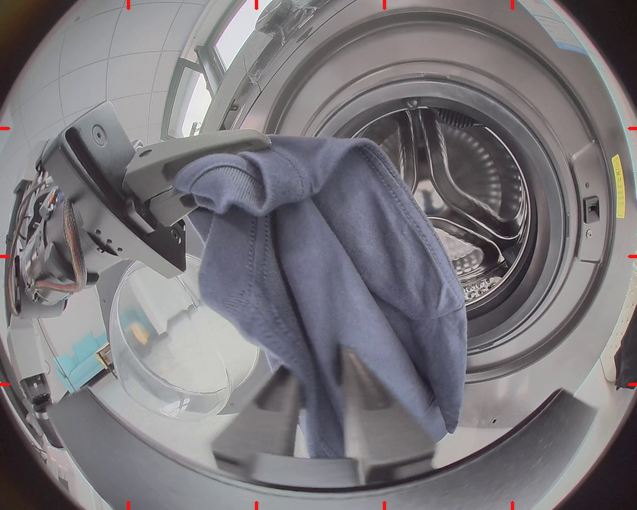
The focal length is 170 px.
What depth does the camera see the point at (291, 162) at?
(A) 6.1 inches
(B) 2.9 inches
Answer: (B) 2.9 inches
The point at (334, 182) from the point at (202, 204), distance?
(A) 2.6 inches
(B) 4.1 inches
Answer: (A) 2.6 inches
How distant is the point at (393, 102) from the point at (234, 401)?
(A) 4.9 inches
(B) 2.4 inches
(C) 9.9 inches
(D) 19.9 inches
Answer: (D) 19.9 inches
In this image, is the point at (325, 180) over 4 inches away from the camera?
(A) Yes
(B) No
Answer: (B) No
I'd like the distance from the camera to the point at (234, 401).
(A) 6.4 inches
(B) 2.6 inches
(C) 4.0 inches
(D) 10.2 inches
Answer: (D) 10.2 inches
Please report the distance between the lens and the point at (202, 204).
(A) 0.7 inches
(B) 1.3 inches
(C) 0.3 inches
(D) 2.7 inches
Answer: (D) 2.7 inches
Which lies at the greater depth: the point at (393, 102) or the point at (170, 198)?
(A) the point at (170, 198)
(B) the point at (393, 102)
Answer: (B) the point at (393, 102)
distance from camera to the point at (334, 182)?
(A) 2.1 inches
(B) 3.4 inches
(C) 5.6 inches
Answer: (B) 3.4 inches
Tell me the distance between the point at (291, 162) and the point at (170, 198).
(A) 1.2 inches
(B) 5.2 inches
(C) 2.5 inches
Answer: (C) 2.5 inches
